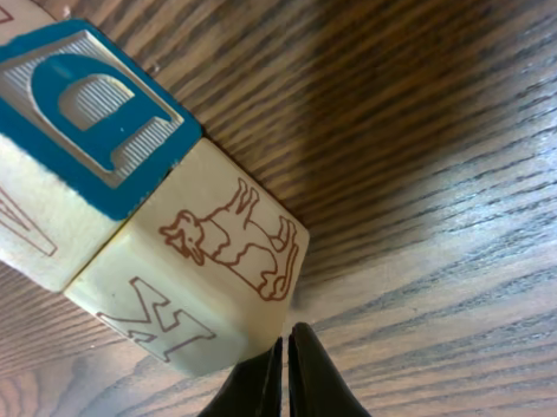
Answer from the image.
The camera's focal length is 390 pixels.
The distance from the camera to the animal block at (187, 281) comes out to 2 inches.
